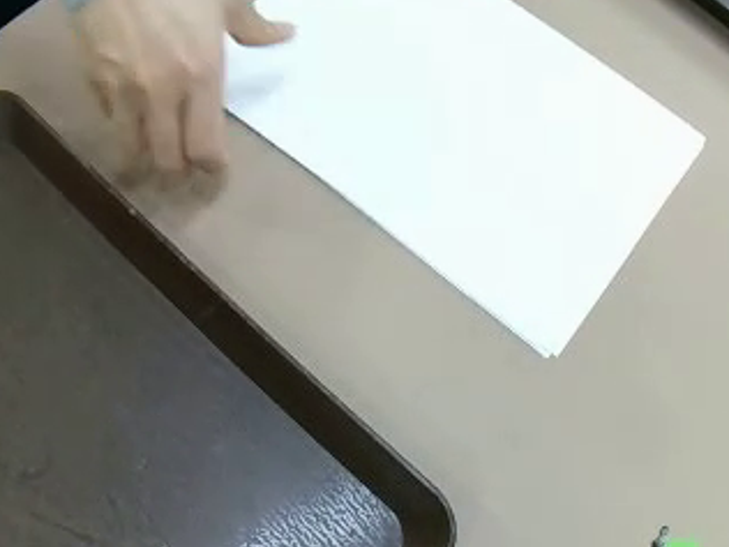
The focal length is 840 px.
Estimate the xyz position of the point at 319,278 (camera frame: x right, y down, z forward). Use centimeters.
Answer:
(-2.6, 0.3, 47.9)

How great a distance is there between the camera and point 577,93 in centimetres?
55.7

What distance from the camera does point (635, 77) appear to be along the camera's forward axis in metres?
0.570

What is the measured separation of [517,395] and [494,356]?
2.6 cm

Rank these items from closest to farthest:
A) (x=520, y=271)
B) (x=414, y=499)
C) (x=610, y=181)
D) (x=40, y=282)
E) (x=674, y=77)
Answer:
(x=414, y=499)
(x=40, y=282)
(x=520, y=271)
(x=610, y=181)
(x=674, y=77)

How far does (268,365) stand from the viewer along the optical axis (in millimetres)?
435

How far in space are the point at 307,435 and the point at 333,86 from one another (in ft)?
0.757

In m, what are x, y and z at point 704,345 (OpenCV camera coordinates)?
(0.212, 0.043, 0.488)

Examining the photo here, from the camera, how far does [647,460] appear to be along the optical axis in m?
0.453

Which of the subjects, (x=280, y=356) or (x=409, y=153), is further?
(x=409, y=153)

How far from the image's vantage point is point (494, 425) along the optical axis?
1.488 feet

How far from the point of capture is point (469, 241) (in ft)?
1.636

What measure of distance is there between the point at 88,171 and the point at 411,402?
22.5cm

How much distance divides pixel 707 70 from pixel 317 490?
0.423 meters

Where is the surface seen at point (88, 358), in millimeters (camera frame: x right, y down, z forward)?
(-151, 46, 438)

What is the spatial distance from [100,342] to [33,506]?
9.7cm

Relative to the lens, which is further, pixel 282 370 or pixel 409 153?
pixel 409 153

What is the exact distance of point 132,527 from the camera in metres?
0.404

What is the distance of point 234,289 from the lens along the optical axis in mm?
470

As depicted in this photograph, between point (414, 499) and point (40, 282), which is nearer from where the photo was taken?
point (414, 499)

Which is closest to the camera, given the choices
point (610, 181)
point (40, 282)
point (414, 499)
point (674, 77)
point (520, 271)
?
point (414, 499)

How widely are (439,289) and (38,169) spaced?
0.253 m

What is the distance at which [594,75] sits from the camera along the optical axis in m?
0.566
